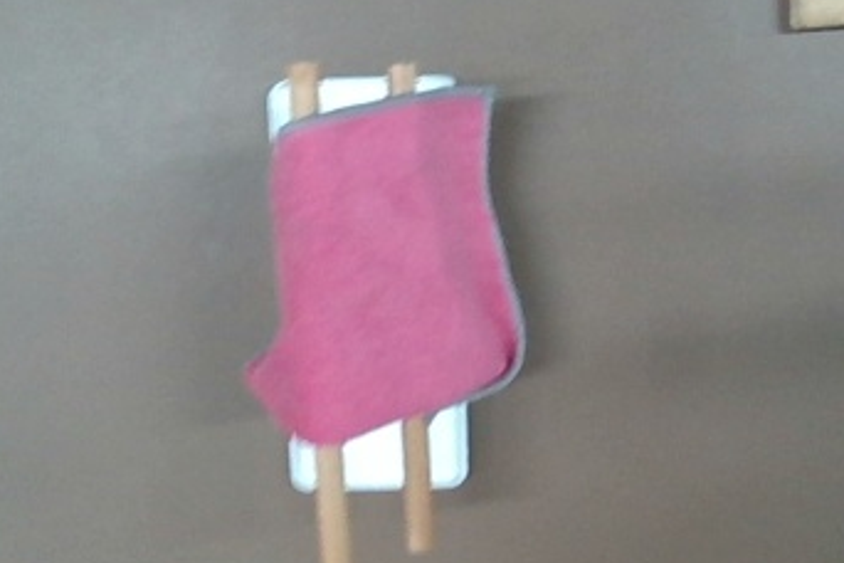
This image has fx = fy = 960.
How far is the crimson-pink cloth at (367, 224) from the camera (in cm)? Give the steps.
Physical size: about 14.5 cm
Edge pixels: (353, 110), (393, 421)
Size in the image = sqrt((393 - 353)^2 + (421 - 110)^2) = 314 px
Depth = focal length * physical size / size in the image = 960 * 14.5 / 314 = 44.3 cm
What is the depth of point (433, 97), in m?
0.44
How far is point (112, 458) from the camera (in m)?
0.58
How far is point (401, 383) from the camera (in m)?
0.46
